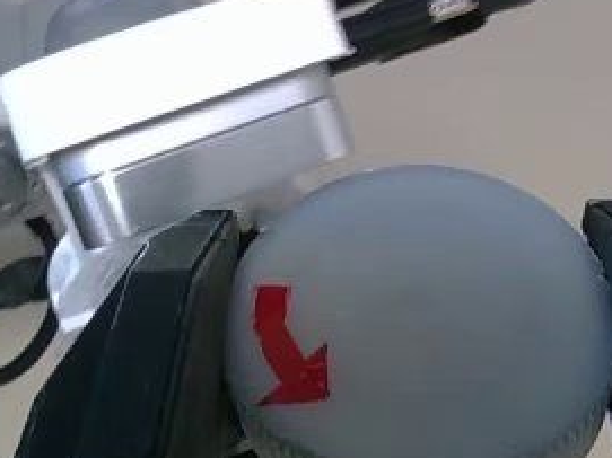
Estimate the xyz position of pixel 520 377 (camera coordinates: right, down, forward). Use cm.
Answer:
(2.4, 1.7, 10.1)

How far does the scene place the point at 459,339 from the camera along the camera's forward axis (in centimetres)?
10.5

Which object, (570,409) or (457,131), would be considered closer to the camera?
(570,409)

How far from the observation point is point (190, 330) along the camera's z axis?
0.316 feet

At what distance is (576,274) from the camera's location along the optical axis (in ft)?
0.358

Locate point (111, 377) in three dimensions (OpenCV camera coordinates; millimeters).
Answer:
(-19, 15, 89)

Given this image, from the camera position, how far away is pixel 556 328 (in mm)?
105

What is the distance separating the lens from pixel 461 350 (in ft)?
0.340

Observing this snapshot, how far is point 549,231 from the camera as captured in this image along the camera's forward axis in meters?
0.115

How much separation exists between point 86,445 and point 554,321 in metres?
0.055

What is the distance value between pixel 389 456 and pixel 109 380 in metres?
0.031

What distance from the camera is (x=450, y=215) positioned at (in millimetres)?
118

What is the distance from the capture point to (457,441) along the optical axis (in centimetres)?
9.8

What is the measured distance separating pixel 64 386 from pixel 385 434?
0.035m

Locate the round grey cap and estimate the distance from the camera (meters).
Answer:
(423, 332), 0.106 meters

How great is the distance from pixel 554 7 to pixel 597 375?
0.609 metres

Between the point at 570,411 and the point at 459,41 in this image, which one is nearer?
the point at 570,411
